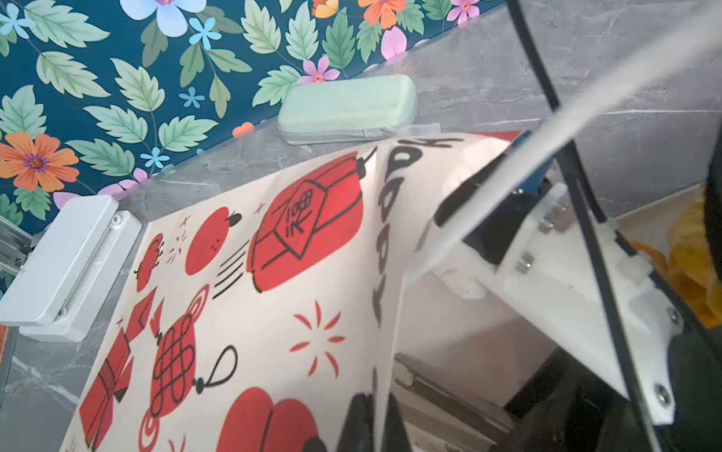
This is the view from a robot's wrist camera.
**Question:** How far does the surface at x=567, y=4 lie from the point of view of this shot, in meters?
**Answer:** Looks like 0.504 meters.

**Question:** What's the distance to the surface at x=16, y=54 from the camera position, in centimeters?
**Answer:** I'd estimate 42.3 centimeters.

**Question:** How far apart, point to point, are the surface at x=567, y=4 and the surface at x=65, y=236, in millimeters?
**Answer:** I'd say 675 millimeters.

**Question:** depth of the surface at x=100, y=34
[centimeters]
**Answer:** The depth is 43.6 centimeters.

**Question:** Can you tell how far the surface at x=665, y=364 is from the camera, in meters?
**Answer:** Looks like 0.117 meters.

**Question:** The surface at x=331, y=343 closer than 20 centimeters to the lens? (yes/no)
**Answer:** Yes.

